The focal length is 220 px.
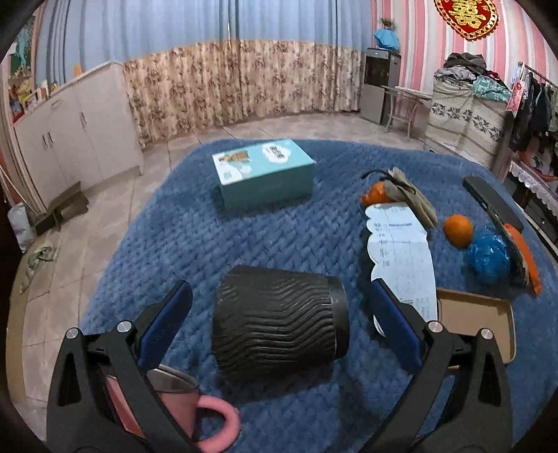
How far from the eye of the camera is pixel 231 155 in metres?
0.255

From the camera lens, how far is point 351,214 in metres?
0.244

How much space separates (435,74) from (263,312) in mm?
2408

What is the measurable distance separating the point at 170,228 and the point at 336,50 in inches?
113.94

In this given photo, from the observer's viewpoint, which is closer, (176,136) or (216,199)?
(216,199)

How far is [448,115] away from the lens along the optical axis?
4.512 ft

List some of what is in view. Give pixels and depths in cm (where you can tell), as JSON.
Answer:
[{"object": "teal box", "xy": [265, 173], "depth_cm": 22.8}, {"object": "black ribbed paper cup", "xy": [279, 314], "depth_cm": 10.4}, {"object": "pink mug", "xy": [181, 408]}, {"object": "blue crumpled wrapper", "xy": [488, 253]}, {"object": "white paper sheet", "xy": [401, 258], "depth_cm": 15.7}, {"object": "blue rug", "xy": [195, 237], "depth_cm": 21.6}]

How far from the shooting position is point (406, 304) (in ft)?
0.255

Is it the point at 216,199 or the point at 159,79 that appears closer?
the point at 216,199

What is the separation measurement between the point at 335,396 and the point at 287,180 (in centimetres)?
21.9

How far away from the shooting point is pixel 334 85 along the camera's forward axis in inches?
91.77

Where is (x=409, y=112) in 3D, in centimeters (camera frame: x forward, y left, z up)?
(201.9, -158.9, 132.7)

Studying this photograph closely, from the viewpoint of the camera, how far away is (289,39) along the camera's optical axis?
1746mm

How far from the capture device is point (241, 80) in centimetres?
188.7

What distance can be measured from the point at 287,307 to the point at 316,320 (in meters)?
0.017

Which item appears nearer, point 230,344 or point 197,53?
point 230,344

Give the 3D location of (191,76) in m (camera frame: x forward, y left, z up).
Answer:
(1.598, 0.845, 1.397)

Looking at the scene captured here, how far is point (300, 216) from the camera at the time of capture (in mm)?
242
